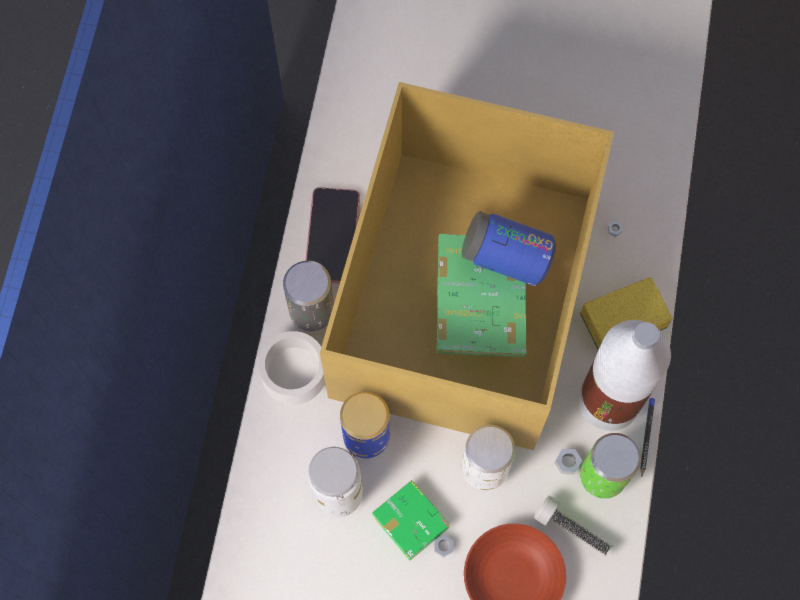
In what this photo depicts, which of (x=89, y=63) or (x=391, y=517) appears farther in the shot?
(x=391, y=517)

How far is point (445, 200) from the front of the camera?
2053 mm

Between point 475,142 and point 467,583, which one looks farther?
point 475,142

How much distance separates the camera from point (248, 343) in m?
2.795

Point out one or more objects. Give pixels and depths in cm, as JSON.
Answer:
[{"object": "bowl", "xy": [514, 565], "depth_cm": 187.4}, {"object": "can", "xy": [610, 465], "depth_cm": 180.0}]

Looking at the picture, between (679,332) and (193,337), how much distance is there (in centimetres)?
100.3

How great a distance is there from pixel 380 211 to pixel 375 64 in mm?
280

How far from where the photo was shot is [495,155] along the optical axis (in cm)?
199.7

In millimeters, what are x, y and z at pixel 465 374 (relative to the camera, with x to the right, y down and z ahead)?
(94, 107, 1964)

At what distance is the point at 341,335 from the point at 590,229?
0.367 meters

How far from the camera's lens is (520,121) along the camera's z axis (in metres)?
1.879

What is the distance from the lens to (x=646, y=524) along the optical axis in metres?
1.897

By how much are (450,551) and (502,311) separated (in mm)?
335

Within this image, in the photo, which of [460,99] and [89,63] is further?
[460,99]

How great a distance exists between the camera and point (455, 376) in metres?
1.963

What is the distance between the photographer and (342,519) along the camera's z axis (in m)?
1.898

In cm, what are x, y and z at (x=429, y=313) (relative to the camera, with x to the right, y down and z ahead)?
(4.3, 2.0, 199.4)

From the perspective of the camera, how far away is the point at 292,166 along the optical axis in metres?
2.925
